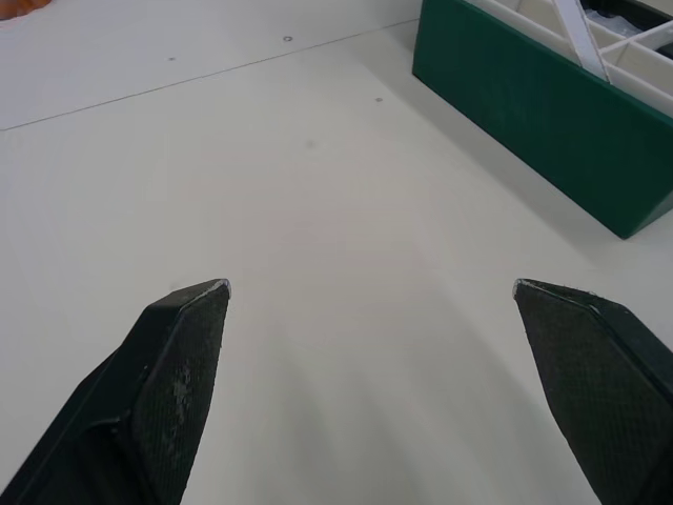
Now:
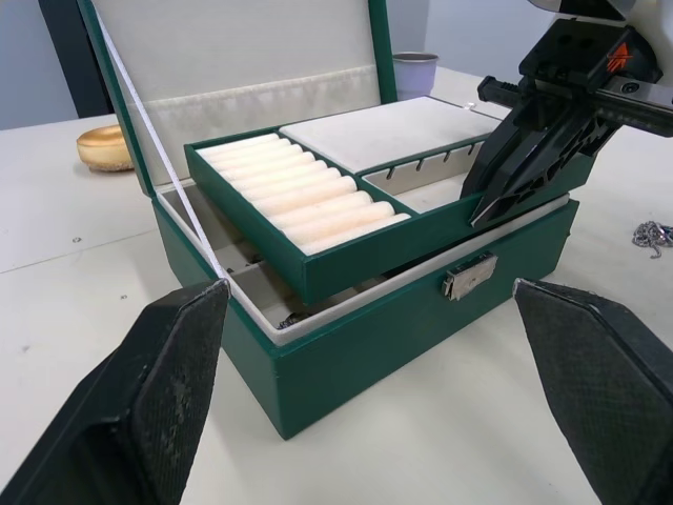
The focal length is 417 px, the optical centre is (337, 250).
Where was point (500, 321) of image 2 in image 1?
out of view
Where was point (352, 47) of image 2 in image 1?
out of view
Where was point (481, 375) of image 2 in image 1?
out of view
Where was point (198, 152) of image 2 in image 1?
out of view
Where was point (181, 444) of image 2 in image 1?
on the gripper
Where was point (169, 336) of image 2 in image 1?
on the gripper
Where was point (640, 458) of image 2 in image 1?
on the gripper
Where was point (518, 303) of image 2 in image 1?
on the gripper
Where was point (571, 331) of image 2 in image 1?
on the gripper
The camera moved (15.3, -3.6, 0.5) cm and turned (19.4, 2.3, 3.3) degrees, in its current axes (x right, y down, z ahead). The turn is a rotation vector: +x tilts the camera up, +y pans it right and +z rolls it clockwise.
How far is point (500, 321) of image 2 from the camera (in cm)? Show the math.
Same point in image 1: out of view, so can't triangulate
Estimated depth ≈ 25.5 cm
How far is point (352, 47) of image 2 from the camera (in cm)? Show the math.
Same point in image 1: out of view, so can't triangulate
Estimated depth ≈ 36.8 cm
